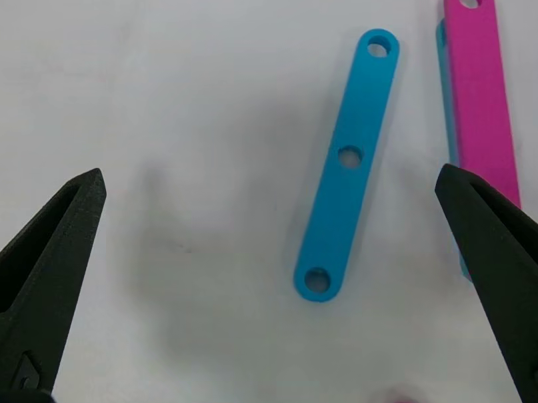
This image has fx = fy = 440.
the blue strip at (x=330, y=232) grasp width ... 1.7 cm.
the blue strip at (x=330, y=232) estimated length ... 11.5 cm.
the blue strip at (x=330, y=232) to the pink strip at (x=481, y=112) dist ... 7.7 cm.
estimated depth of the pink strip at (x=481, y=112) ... 17.0 cm.
